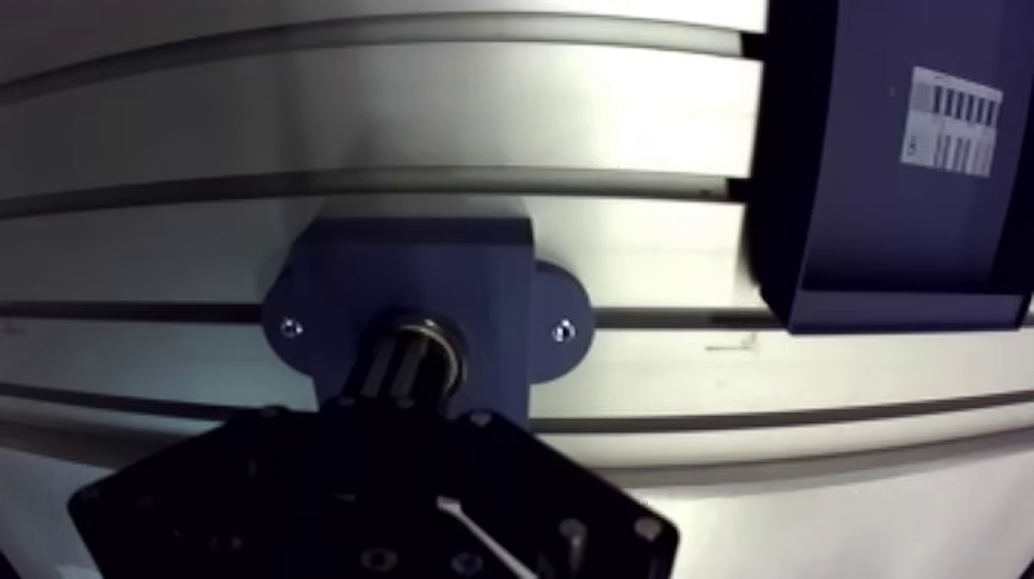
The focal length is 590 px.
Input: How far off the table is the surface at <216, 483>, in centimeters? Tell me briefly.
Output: Its height is 11.0 centimetres.
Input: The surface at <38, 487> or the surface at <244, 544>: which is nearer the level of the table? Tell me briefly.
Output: The surface at <38, 487> is lower.
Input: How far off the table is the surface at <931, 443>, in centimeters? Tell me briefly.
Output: Its height is 0.0 centimetres.
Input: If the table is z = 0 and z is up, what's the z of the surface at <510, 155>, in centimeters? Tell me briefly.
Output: It's 0.0 centimetres up.
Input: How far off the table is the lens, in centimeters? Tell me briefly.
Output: It's 18.5 centimetres up.
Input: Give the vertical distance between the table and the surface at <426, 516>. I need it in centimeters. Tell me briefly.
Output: Its height is 11.8 centimetres.
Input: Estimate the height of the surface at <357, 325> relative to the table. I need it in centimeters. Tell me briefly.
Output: Its height is 2.6 centimetres.
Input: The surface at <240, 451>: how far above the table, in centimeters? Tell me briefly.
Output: Its height is 9.9 centimetres.
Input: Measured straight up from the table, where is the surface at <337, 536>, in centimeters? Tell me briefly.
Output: It's 12.6 centimetres up.
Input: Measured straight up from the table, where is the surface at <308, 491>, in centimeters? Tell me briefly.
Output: It's 11.5 centimetres up.
